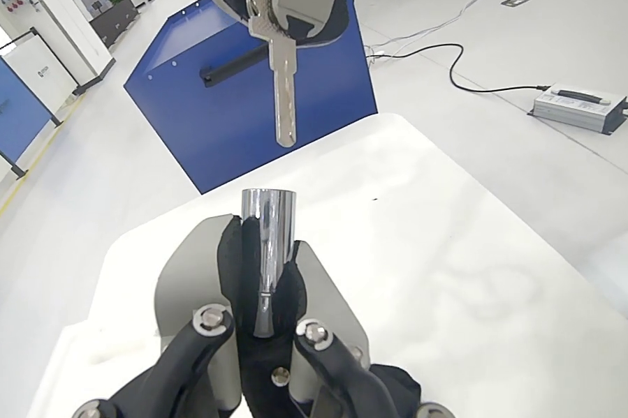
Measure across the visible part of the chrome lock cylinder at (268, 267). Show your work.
Real size ≈ 5.0 cm
Edges: (268, 189), (268, 337)
Size in pixels = 337 - 189 = 148 px
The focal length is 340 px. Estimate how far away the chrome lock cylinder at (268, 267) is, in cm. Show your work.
Distance from the camera = focal length * real size / size in pixels = 340 * 5.0 / 148 = 11.5 cm
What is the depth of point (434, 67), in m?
1.76
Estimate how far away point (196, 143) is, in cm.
65.4
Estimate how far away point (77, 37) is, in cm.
507.9
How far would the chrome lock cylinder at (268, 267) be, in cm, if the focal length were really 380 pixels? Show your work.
Distance from the camera = focal length * real size / size in pixels = 380 * 5.0 / 148 = 12.8 cm
